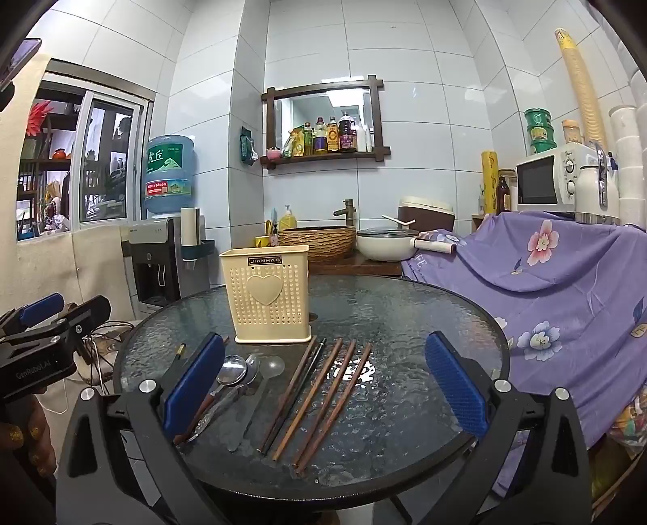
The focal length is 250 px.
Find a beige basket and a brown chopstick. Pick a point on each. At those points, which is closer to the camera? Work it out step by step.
Beige basket: at (266, 281), depth ≈ 38.2 cm
Brown chopstick: at (311, 451), depth ≈ 18.3 cm
Depths: 18.3 < 38.2
Closer to the camera: brown chopstick
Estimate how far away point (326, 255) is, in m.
1.093
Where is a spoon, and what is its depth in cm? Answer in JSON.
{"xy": [273, 365], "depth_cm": 31.7}
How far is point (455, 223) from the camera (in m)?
1.316
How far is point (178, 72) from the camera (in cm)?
106.7
